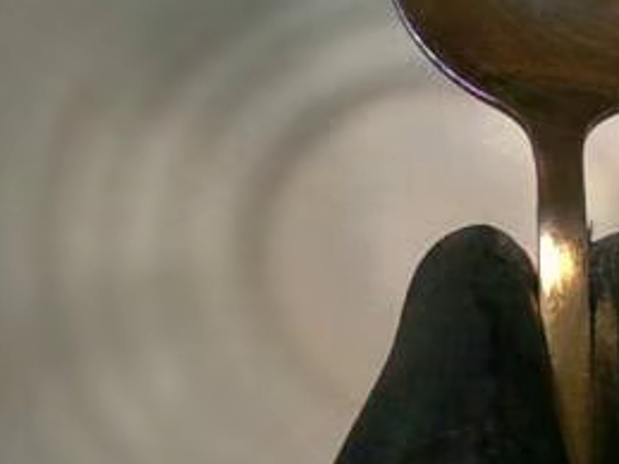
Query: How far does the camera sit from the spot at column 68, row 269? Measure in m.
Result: 0.171m
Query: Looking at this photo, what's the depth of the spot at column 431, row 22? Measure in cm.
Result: 10.9cm
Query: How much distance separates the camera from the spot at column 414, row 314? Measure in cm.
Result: 8.3cm
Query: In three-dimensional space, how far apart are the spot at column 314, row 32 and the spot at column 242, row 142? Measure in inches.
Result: 1.0in
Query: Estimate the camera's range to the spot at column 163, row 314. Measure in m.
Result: 0.176m
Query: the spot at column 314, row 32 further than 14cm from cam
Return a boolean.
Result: True
